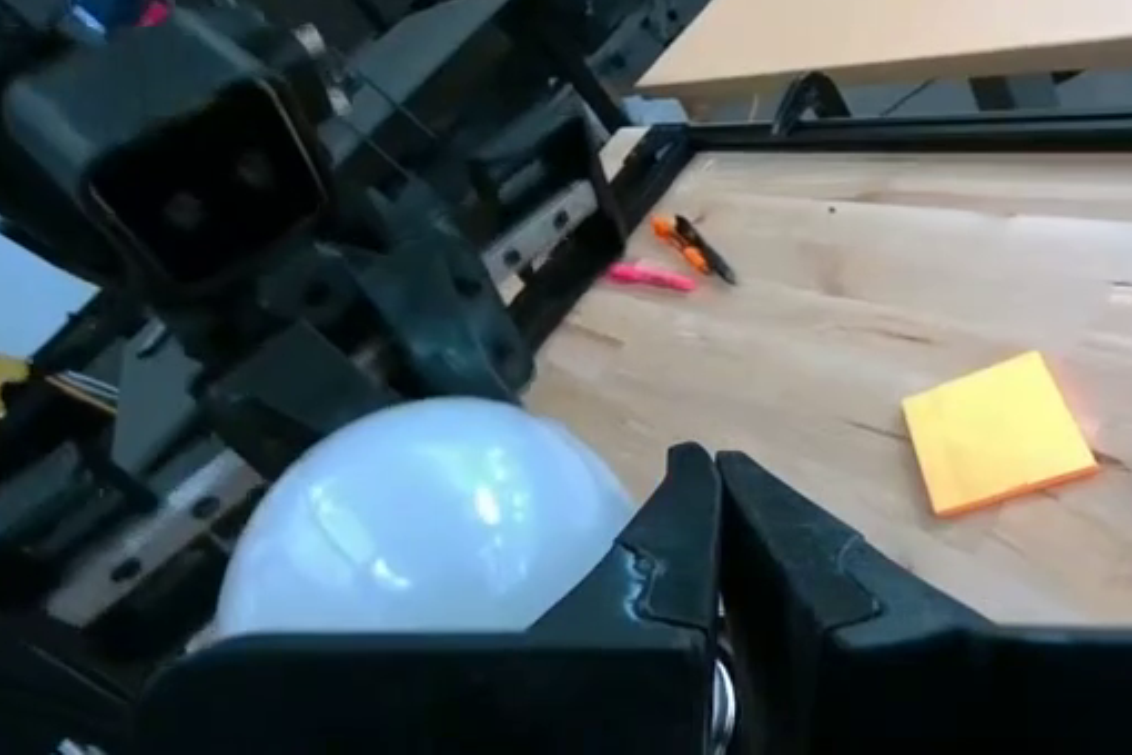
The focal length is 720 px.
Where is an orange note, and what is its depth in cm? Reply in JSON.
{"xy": [999, 443], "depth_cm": 36.1}
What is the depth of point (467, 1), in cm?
100.9
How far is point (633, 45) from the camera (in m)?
3.515
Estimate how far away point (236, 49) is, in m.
0.162
